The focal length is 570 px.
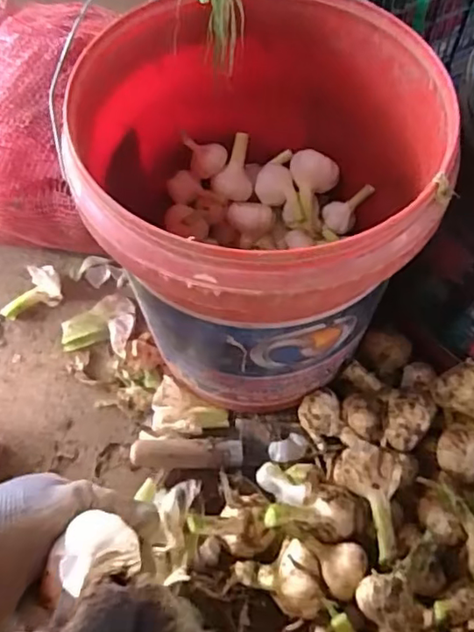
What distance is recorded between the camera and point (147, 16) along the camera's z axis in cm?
46.4

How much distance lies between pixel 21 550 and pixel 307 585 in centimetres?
32.0

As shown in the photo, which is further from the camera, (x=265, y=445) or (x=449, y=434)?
(x=265, y=445)

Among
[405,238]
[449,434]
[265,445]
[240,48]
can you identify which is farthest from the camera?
[265,445]

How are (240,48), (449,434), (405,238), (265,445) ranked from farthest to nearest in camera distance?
(265,445) > (449,434) > (240,48) > (405,238)

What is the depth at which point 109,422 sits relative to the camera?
68.8 cm

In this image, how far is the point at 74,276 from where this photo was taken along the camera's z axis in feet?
2.534

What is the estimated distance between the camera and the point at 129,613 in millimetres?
262

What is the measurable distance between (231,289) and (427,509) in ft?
1.104

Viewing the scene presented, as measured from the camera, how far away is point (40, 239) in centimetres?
68.9

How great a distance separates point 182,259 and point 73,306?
16.27 inches

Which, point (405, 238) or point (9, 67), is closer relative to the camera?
point (405, 238)

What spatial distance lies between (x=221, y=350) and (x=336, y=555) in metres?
0.216

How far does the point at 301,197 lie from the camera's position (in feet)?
2.128

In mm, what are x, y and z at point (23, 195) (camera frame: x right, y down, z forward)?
(-241, -143, 632)

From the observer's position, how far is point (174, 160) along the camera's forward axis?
63.3 cm

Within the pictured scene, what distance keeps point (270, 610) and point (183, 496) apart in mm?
132

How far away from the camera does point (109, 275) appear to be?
763 mm

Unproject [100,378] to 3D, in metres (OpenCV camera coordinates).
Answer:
(-0.161, 0.062, 0.706)

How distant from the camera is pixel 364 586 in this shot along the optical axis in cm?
54.3

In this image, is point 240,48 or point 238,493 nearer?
point 240,48

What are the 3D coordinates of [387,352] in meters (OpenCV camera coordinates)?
(0.173, 0.032, 0.665)

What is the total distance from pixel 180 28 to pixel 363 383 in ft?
1.341
